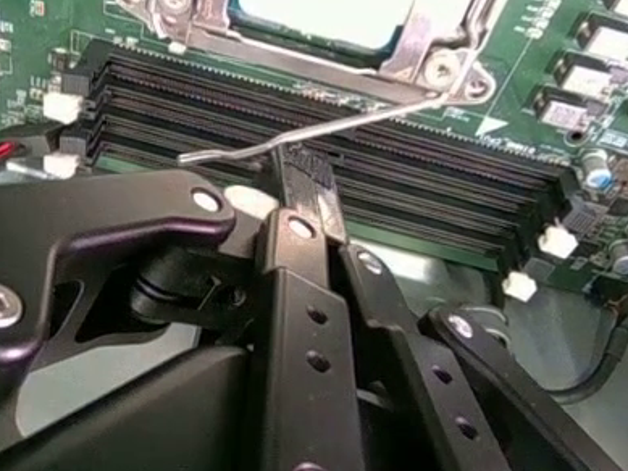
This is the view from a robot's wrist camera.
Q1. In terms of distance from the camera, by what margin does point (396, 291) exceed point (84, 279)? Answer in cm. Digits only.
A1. 3.2

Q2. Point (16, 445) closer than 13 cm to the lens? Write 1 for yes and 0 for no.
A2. 1

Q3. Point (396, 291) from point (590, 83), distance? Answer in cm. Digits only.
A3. 8.0

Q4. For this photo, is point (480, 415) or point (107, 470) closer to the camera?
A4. point (107, 470)

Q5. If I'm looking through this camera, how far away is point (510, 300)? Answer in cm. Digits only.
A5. 21.9

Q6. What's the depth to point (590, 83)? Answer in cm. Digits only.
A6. 16.4

